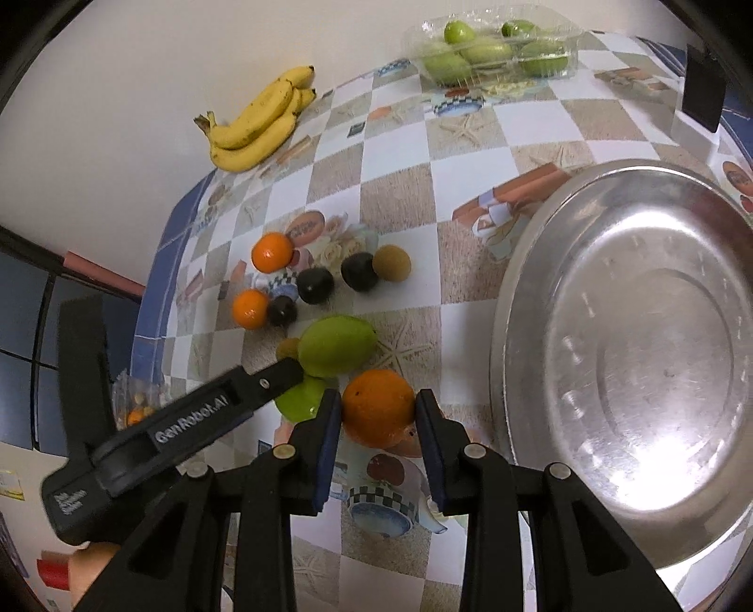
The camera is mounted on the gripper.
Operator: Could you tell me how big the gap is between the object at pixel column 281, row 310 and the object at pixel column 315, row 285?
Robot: ~18 millimeters
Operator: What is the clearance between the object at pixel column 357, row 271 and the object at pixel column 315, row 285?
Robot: ~18 millimeters
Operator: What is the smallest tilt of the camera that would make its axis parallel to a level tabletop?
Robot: ~56 degrees
